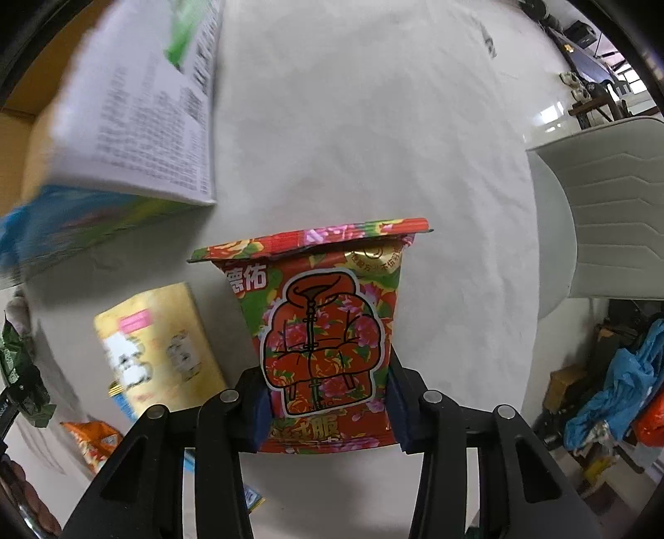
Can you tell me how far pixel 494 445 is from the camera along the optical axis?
0.05 meters

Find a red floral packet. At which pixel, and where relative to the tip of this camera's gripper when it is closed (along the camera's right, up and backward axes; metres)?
(324, 331), offset (-0.003, 0.019, 0.042)

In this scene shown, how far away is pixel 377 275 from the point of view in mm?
82

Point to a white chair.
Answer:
(601, 207)

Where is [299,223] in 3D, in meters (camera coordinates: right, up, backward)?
(-0.014, 0.027, -0.118)

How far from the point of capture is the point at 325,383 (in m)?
0.09

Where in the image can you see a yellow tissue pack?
(162, 348)

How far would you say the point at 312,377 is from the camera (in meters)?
0.09

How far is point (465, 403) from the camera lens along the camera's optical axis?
125 millimetres

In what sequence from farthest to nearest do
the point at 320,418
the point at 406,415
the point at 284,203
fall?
the point at 284,203
the point at 320,418
the point at 406,415

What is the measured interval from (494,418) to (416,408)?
0.03m

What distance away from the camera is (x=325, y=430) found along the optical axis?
0.09 metres

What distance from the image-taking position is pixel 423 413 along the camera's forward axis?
0.07 metres

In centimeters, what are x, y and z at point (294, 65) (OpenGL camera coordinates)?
(-2.0, 12.2, -10.5)

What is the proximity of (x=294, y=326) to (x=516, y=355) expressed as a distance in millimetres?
134

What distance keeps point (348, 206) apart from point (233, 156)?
0.07 m

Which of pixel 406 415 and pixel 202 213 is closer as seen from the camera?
pixel 406 415

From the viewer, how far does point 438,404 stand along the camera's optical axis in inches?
2.77

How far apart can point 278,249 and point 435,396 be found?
0.07 meters

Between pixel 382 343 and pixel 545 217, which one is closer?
pixel 382 343
